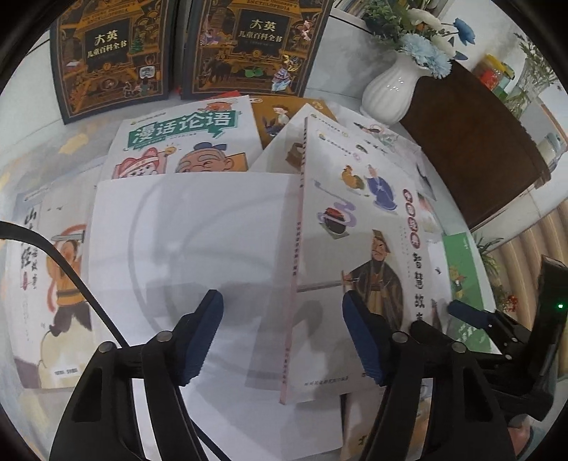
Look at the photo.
Checking: how far is the plain white cover at (x=185, y=248) from my camera right now (inches)?
=> 5.0
Checking: how far is the green-titled book at (x=185, y=131) from my camera right now (inches)?
=> 7.5
Checking: how far is the white vase at (x=391, y=92) from my camera right now (inches)?
=> 11.7
